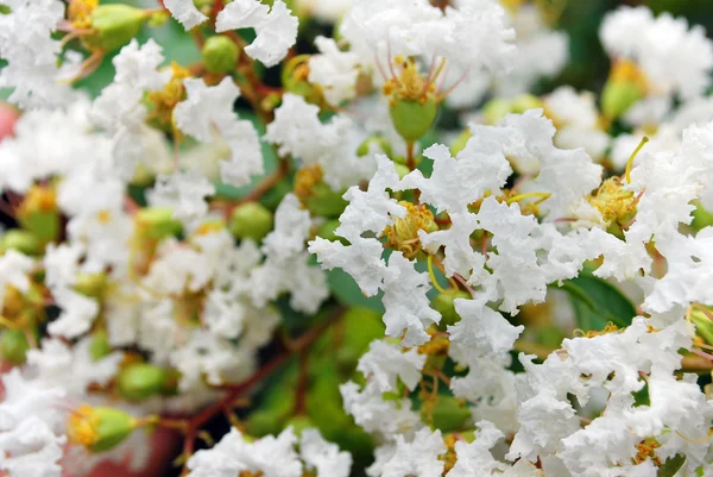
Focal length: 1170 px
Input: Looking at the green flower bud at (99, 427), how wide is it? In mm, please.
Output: Best guess: 8 mm.
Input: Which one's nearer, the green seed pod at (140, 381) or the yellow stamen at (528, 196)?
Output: The yellow stamen is nearer.
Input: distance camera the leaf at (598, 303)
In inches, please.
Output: I'd say 7.3 in.
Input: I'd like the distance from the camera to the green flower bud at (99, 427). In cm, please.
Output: The camera is 20.1 cm from the green flower bud at (99, 427).
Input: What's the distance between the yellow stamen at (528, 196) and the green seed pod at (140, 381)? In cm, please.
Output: Roughly 8.3 cm.
